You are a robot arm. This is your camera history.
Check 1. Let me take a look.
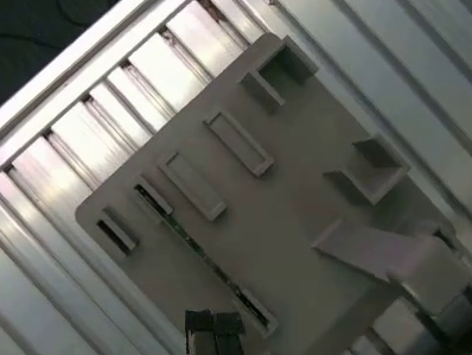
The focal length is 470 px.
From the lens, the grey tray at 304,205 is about 36.5 centimetres away.
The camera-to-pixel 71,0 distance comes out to 114.6 centimetres.
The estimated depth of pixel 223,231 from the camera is 35.6 centimetres.
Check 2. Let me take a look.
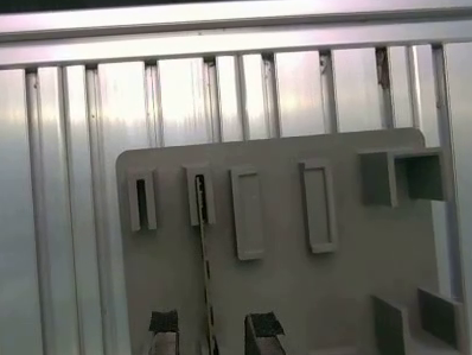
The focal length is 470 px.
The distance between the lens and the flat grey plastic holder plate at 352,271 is 32.2 centimetres.
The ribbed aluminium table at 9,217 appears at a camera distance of 29.6 centimetres.
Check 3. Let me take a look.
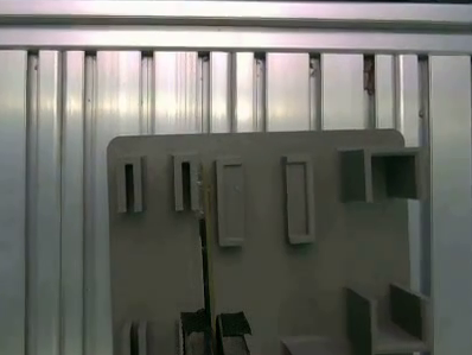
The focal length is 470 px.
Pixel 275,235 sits 32.9 centimetres from the camera.
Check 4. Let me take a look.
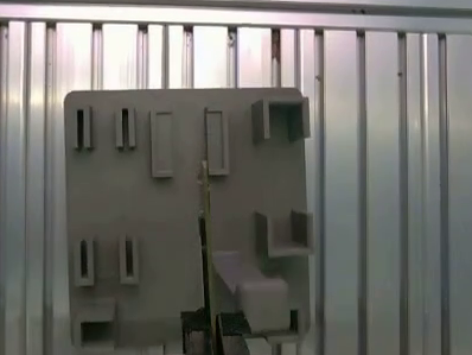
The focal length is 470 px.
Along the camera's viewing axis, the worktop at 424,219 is 45.3 centimetres out.
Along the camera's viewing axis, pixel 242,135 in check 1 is 34.6 centimetres out.
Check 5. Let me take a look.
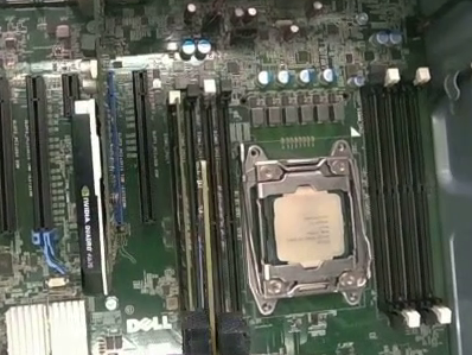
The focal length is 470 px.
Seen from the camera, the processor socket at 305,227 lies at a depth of 29.3 centimetres.
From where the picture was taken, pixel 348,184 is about 30.1 centimetres away.
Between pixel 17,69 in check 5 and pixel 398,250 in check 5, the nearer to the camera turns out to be pixel 17,69 in check 5.
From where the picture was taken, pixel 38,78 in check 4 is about 38.4 centimetres away.
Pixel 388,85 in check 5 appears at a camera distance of 29.6 centimetres.
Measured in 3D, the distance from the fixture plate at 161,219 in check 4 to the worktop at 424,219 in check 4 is 24.1 centimetres.
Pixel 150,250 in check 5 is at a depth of 28.0 centimetres.
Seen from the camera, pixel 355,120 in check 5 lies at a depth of 30.8 centimetres.
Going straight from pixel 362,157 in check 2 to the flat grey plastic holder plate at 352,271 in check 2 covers 7.5 centimetres.
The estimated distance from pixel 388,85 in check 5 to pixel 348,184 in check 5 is 6.6 centimetres.
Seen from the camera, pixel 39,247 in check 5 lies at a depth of 26.5 centimetres.
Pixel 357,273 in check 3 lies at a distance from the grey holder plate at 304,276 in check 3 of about 3.8 centimetres.
